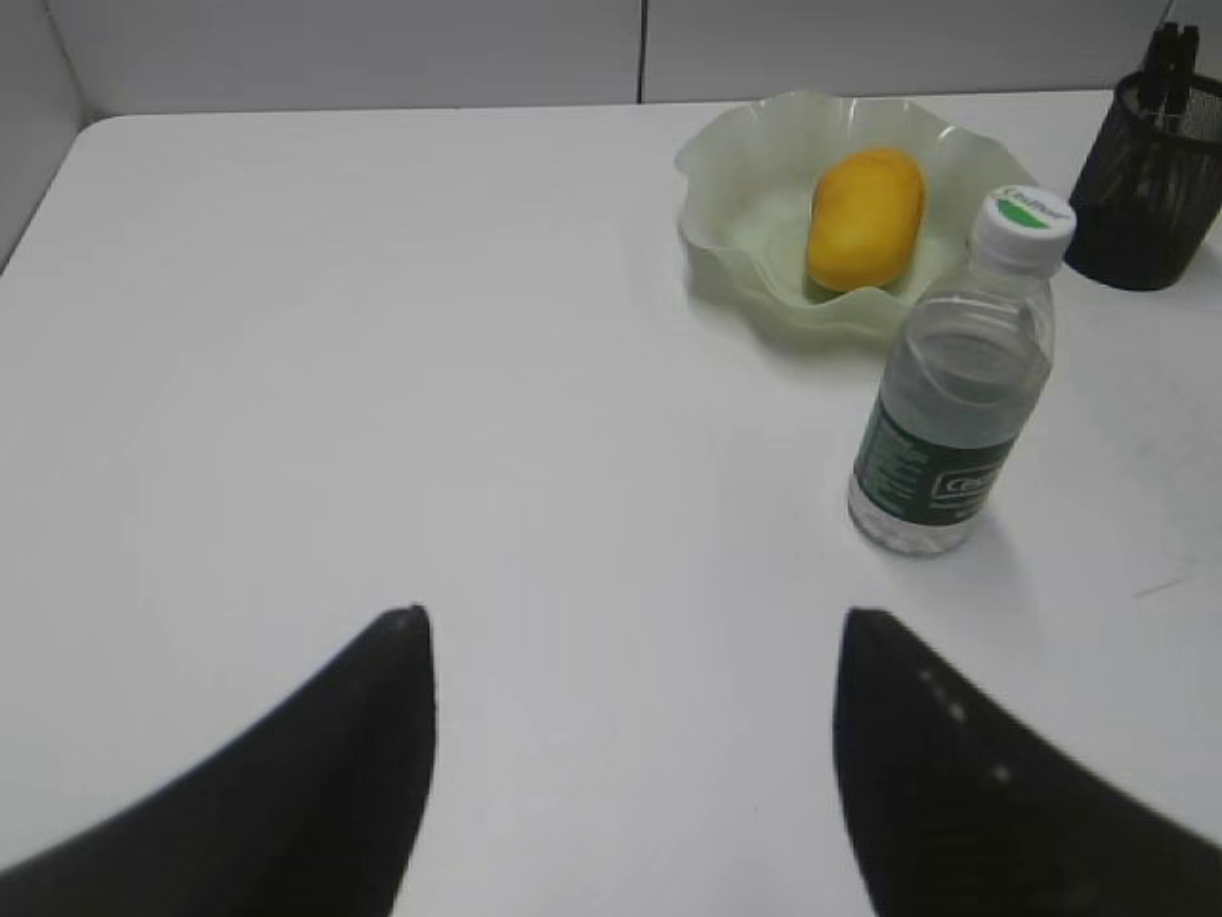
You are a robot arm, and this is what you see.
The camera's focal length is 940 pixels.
Q: Set the gripper width for the bottle located at [969, 363]: how wide is it, in inches?
A: ~2.2 in
Q: I want to know how far the pen holder located at [1148, 191] is from the mango located at [867, 209]. I need it in inches.
A: ~6.1 in
Q: depth from camera for the mango located at [867, 209]
I need it in inches.
A: ~20.9 in
